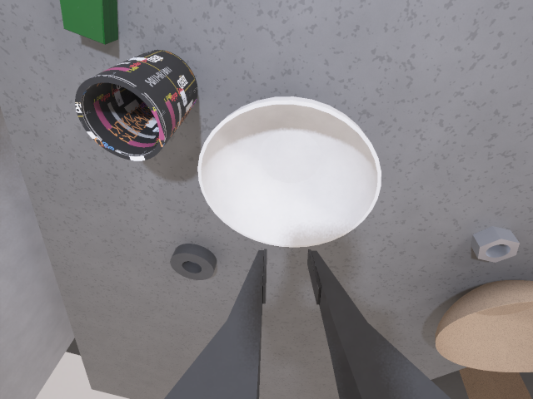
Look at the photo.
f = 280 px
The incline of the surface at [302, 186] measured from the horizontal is 10 deg.
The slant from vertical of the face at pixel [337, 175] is 55 deg.
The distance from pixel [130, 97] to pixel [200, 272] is 0.28 m.
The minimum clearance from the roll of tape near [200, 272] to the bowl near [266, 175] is 0.14 m.
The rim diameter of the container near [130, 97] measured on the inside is 0.06 m.
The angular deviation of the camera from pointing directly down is 42 deg.
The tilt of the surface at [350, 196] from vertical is 33 deg.
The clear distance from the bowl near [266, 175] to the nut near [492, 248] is 0.17 m.
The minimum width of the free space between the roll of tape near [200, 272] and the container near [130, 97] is 0.21 m.
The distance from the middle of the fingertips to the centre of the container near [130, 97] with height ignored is 0.14 m.
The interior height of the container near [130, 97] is 0.08 m.
